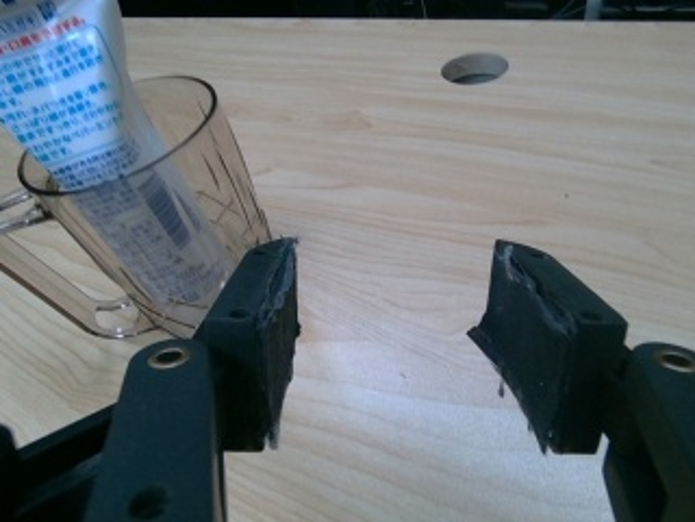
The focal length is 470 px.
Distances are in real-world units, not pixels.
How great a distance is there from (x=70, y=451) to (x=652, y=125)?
1.041 feet

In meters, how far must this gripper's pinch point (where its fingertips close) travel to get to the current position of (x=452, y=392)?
0.094

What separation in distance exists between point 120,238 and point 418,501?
14.2 centimetres

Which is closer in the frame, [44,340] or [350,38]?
[44,340]

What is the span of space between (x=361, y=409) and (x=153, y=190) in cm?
11.5

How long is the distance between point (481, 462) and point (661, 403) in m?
0.122

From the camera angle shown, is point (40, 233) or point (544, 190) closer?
point (544, 190)

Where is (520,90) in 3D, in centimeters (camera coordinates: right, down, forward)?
(12.0, -11.8, 32.4)

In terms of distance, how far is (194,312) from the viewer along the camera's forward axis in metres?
0.209

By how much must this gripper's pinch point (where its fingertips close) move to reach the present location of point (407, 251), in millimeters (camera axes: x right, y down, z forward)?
(20, -11, 131)

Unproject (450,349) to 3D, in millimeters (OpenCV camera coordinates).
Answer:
(44, 38, 201)

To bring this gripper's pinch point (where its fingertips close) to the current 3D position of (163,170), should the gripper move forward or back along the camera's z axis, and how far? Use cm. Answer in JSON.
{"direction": "forward", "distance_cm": 4.8}

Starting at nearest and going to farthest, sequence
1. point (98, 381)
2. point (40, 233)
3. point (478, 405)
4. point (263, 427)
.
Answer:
point (263, 427) < point (478, 405) < point (98, 381) < point (40, 233)

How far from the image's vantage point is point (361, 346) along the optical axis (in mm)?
210

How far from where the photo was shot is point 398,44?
0.409 metres

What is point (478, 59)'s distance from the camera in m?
0.375

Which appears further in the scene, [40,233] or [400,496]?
[40,233]

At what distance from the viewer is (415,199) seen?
0.270m

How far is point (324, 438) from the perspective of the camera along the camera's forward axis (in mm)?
186

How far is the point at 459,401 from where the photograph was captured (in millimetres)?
185

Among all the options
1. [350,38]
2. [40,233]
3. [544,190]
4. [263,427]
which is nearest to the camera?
[263,427]

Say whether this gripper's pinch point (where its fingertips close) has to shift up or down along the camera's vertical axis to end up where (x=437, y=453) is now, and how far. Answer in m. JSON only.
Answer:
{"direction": "down", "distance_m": 0.065}

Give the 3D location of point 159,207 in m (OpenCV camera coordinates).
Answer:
(-0.067, -0.019, 0.169)

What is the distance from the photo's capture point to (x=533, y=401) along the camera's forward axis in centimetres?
8.2

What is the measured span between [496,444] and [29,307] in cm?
26.3

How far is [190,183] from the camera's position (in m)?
0.171

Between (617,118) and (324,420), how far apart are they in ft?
0.811
